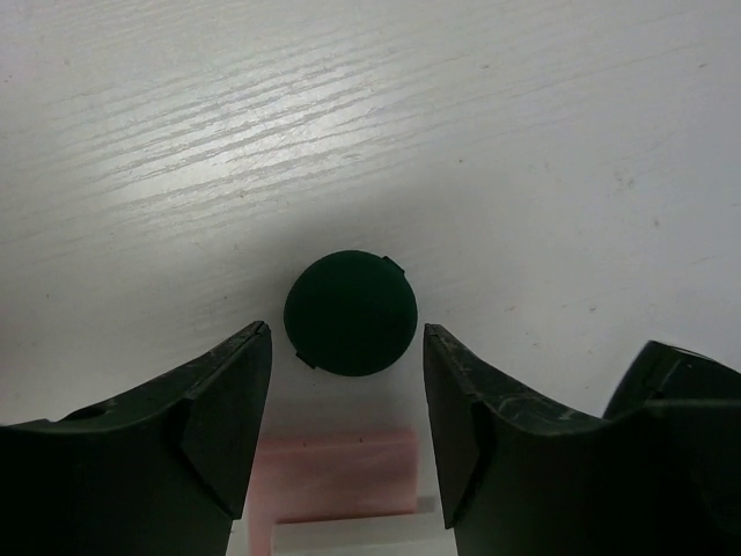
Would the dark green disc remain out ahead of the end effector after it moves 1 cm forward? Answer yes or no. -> yes
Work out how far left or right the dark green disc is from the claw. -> 0.1 cm to the right
